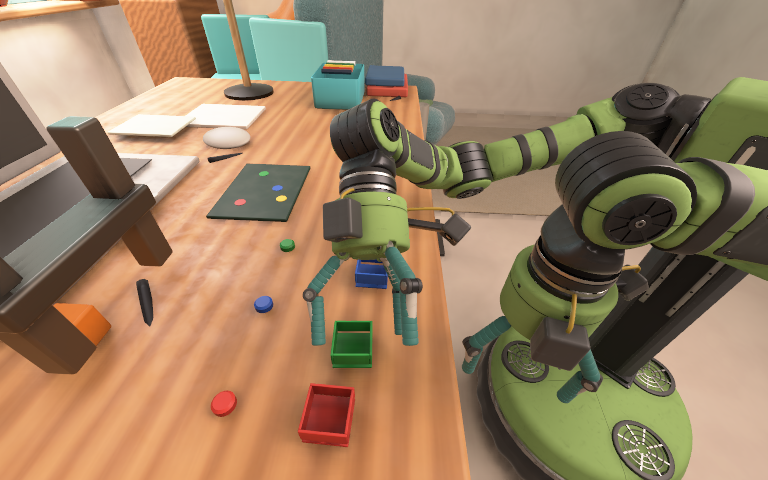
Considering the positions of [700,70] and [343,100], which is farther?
[700,70]

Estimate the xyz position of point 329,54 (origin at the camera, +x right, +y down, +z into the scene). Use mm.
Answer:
(-325, -1105, 1885)

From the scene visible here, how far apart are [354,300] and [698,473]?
128.7 centimetres

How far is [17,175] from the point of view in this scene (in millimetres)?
690

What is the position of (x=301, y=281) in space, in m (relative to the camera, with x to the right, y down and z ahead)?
(-0.132, 0.067, 0.508)

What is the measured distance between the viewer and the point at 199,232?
59.3 cm

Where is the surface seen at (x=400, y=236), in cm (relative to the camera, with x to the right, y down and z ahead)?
(1.6, -0.3, 31.2)

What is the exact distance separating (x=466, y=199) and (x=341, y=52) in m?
1.21

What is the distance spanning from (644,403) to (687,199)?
40.44 inches

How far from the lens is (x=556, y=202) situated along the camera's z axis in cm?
206.0

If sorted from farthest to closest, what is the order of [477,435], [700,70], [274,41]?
[700,70]
[274,41]
[477,435]

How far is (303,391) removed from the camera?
37.8cm

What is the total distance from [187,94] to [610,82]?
3634mm

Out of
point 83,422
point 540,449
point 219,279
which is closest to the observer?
point 83,422

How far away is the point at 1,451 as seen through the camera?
0.33m

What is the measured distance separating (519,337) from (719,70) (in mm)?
2877

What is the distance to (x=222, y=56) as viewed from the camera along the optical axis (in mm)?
2326

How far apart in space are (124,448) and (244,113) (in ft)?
3.13

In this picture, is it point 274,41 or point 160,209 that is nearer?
point 160,209

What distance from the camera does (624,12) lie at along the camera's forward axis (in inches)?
107.09

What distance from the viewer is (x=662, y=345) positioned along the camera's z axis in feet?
2.69

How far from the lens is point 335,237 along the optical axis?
28.7cm

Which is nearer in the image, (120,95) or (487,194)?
(487,194)
